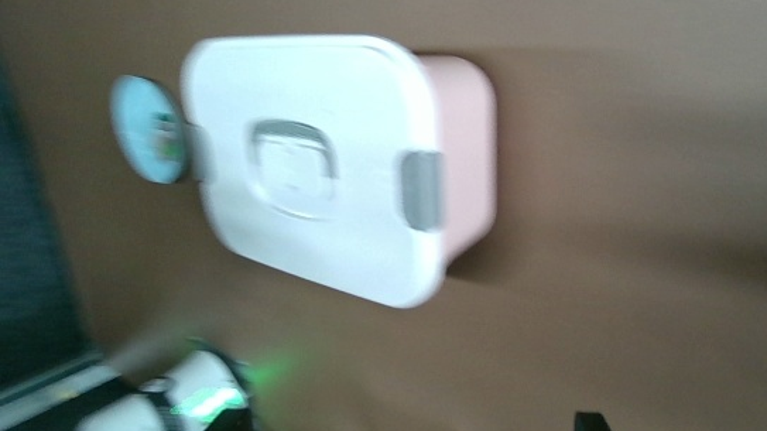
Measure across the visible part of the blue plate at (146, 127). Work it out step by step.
Physical size: about 18.5 cm
Edges: (138, 76), (159, 183)
Size in pixels = sqrt((159 - 138)^2 + (183 - 76)^2) = 109 px
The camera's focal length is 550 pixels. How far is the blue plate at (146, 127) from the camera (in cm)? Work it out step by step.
Depth = focal length * physical size / size in pixels = 550 * 18.5 / 109 = 93.3 cm
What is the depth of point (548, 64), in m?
0.51
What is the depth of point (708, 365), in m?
0.51
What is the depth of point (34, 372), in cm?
146.0
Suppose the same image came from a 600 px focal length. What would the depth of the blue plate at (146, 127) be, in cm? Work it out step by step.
Depth = focal length * physical size / size in pixels = 600 * 18.5 / 109 = 101.8 cm
